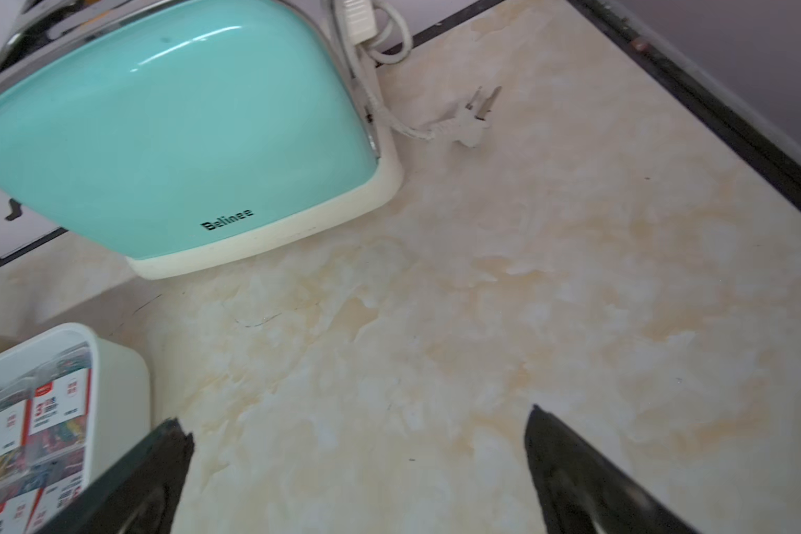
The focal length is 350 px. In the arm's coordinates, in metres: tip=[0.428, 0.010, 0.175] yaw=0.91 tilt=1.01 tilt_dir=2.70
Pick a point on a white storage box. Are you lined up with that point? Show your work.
White storage box: pixel (115, 385)
Going straight down, the gripper lands at: (441, 448)
Offset right in the image: about -0.243 m
Offset up in the image: about 0.039 m
Image right, in the arm's axes = (cos(yaw), sin(yaw)) = (cos(0.91), sin(0.91)) = (0.614, 0.790)
Image up, in the arm's axes = (-sin(yaw), cos(yaw)) = (-0.790, 0.614)
Move = offset right * image right + offset up * image up = -0.243 * (0.614, 0.790) + 0.039 * (-0.790, 0.614) = (-0.180, -0.168) m
Goal = tip + move = (0.428, 0.010) + (-0.180, -0.168) = (0.248, -0.158) m
Distance to move = sqrt((-0.180)^2 + (-0.168)^2) = 0.246 m
Lined up (within 0.02 m)? 0.246 >= 0.02, so no
